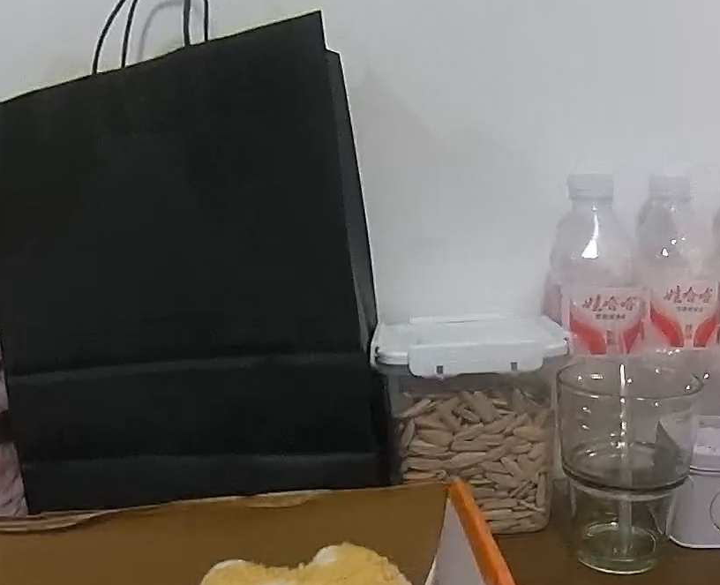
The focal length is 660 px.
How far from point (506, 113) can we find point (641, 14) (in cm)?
14.7

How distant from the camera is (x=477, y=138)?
48.2 cm

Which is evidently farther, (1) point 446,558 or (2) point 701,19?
(2) point 701,19

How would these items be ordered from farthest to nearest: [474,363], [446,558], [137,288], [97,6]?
[97,6], [137,288], [474,363], [446,558]

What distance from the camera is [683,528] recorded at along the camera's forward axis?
35.7 centimetres

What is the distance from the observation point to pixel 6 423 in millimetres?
455

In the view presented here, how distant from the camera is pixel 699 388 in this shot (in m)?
0.41

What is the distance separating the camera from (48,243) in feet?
1.35

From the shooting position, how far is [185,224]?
0.40 meters

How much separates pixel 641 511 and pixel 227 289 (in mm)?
282

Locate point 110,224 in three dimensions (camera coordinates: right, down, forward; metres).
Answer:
(-0.158, -0.050, 0.406)

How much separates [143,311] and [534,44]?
13.60 inches

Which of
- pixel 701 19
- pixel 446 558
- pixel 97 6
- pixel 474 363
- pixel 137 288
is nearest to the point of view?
pixel 446 558

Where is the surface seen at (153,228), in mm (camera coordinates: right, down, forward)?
(-128, -44, 402)

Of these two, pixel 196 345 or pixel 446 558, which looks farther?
pixel 196 345

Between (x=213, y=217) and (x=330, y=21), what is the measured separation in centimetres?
20.2

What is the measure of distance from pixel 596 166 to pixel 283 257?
9.98 inches

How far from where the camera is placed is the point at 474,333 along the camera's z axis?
42.1cm

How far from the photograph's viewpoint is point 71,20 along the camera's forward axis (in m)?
0.50

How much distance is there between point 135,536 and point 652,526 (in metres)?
0.30

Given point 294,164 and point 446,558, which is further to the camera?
point 294,164

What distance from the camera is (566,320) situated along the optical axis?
0.43 meters

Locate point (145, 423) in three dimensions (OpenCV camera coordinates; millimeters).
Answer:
(-141, 84, 410)
